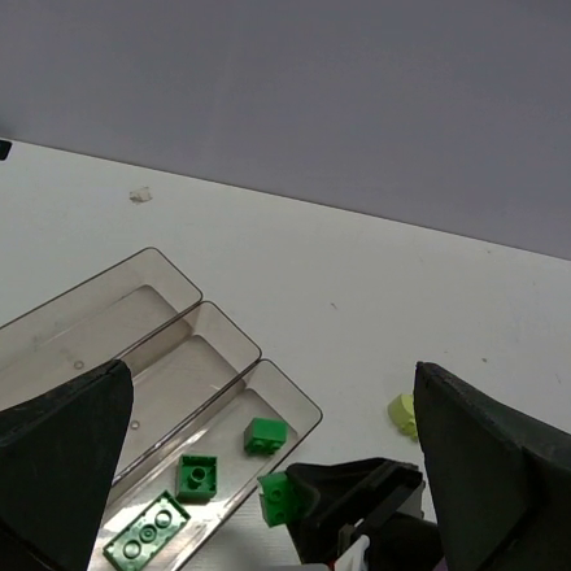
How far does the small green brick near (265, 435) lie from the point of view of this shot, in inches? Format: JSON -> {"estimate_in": 17.9}
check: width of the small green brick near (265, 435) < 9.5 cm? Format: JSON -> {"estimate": true}
